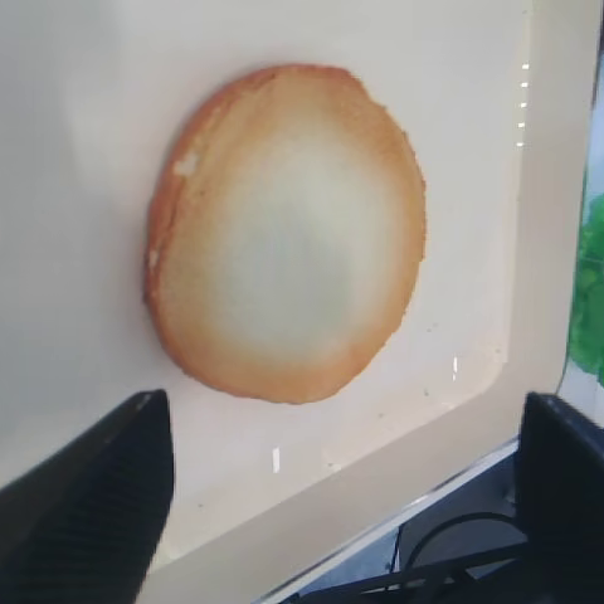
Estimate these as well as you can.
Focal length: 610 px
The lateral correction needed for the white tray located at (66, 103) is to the left.
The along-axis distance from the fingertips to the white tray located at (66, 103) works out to 0.043 meters.
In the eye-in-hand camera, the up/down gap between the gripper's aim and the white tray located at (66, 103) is 0.055 meters up.
